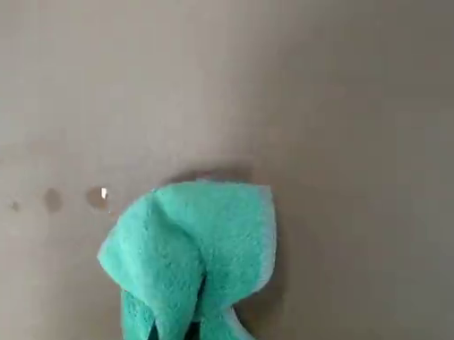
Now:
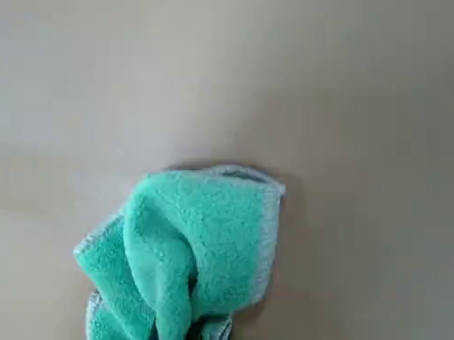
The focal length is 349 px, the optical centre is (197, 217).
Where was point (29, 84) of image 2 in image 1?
out of view
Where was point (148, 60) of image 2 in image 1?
out of view
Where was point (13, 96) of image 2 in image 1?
out of view
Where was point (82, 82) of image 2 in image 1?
out of view
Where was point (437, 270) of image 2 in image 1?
[217, 142]
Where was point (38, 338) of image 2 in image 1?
out of view
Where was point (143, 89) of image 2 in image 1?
out of view
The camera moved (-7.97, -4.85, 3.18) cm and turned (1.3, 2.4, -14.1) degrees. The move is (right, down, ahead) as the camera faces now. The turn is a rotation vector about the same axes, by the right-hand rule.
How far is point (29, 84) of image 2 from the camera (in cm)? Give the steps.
Match in image 1: out of view, so can't triangulate
Estimated depth ≈ 15.9 cm
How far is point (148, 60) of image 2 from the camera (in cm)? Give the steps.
Match in image 1: out of view, so can't triangulate
Estimated depth ≈ 14.1 cm
